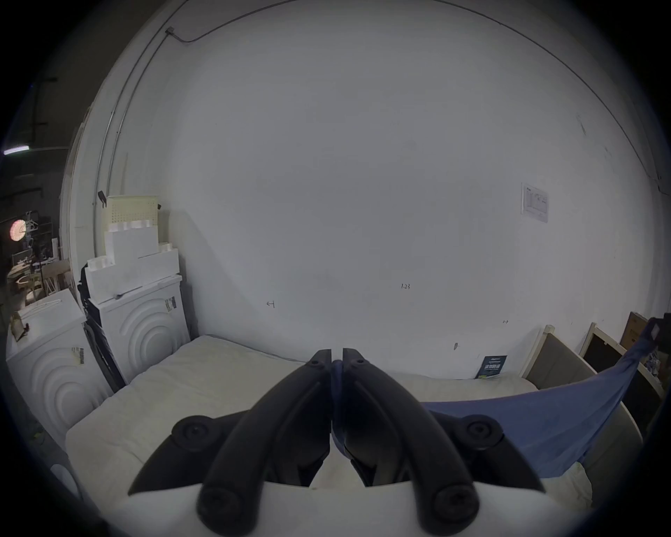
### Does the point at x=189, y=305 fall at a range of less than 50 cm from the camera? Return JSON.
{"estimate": false}

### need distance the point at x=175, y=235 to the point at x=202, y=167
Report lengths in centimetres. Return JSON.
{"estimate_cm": 50.1}

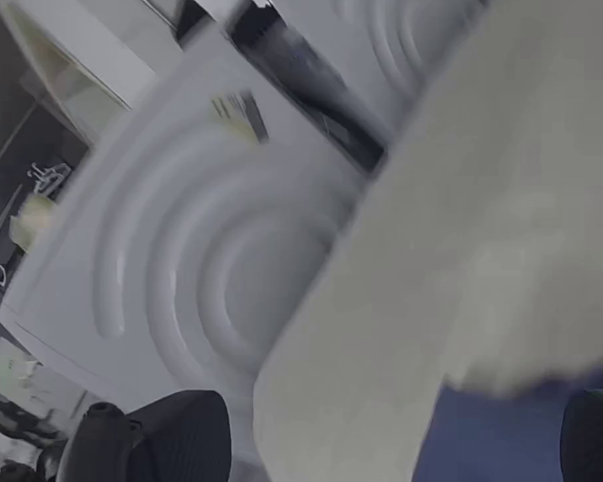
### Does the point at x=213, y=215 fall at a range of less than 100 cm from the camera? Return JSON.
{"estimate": true}

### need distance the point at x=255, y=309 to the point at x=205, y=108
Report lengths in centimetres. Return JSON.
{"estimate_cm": 33.0}

